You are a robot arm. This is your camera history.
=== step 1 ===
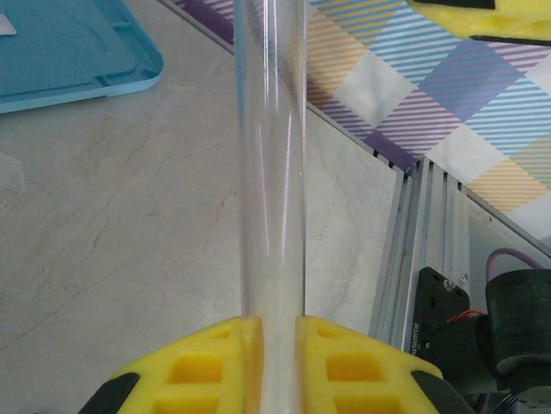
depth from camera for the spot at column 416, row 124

509 millimeters.

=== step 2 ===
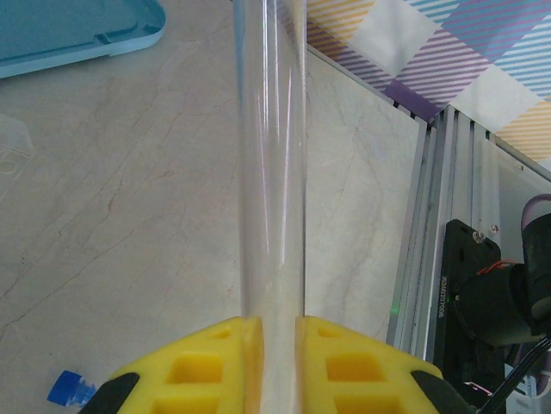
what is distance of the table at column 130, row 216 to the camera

247 millimeters.

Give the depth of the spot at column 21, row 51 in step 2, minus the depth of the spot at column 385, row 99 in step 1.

-234 millimeters.

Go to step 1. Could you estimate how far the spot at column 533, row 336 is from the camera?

232 millimeters.

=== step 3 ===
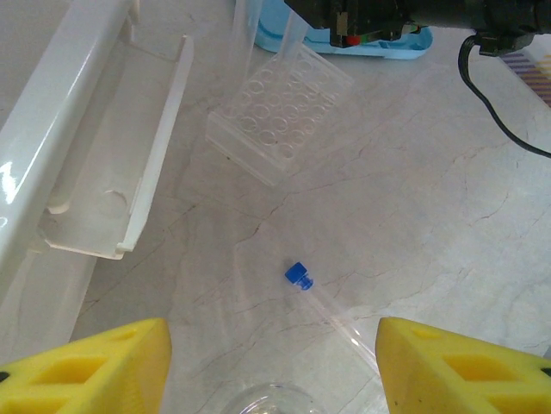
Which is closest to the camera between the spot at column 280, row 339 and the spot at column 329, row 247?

The spot at column 280, row 339.

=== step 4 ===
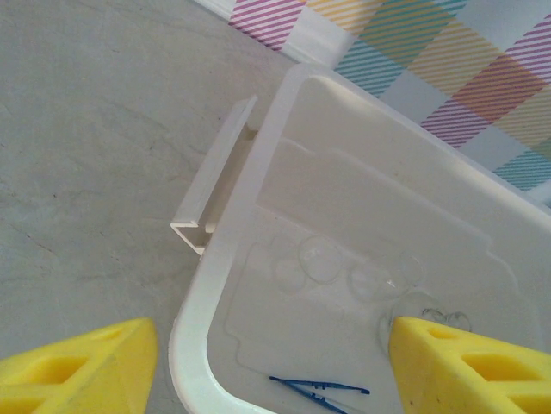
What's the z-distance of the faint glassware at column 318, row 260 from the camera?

379 millimeters.

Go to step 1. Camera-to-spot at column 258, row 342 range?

61 millimeters.

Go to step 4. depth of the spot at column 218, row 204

172 millimeters.

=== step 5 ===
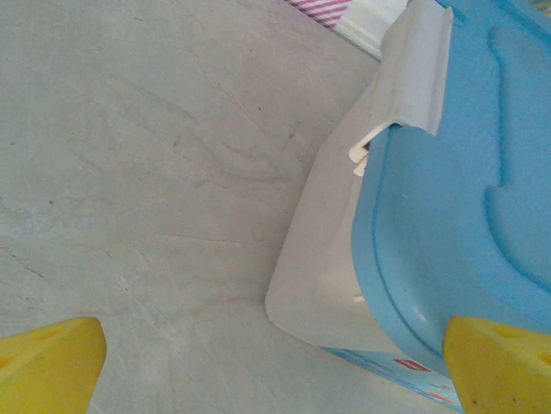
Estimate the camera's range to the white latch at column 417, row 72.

141 millimeters.

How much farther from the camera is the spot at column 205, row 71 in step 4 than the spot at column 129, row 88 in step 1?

115 millimeters.

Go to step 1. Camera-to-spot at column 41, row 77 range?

291 millimeters.

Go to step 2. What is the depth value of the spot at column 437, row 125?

490 millimeters.

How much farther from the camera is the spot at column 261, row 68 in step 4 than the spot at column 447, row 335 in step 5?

394 millimeters.

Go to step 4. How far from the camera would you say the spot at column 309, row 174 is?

323 millimeters.

